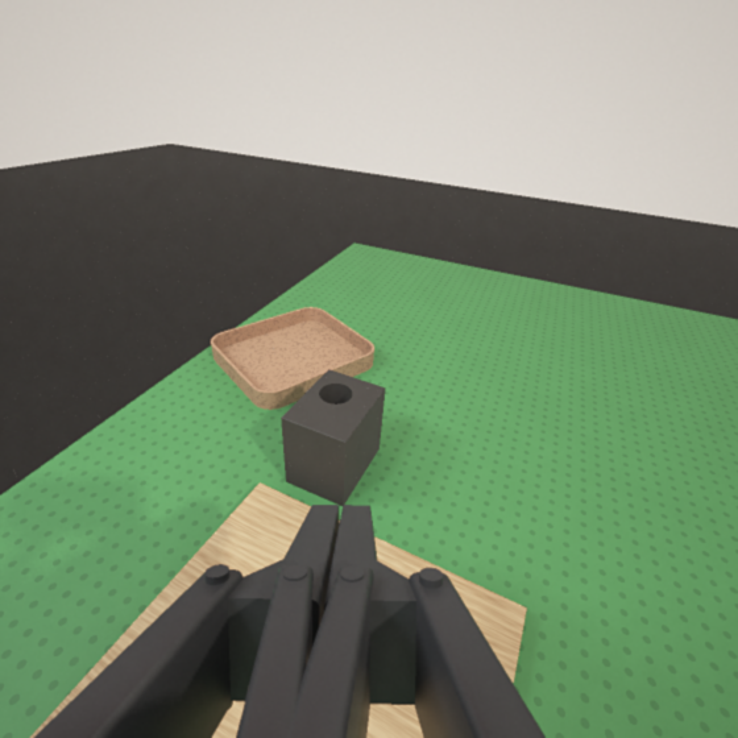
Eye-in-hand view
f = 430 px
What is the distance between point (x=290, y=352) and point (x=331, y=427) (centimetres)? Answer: 19
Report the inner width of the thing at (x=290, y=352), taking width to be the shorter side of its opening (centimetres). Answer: 11
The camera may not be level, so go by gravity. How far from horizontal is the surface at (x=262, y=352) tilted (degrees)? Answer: 0
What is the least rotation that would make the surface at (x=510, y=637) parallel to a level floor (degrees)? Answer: 0
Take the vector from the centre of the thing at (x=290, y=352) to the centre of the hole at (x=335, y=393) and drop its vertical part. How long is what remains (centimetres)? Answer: 14
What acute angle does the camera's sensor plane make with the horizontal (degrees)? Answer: 55
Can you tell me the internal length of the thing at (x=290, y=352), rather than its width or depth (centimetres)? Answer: 13
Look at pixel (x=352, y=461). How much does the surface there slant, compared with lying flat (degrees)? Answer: 90
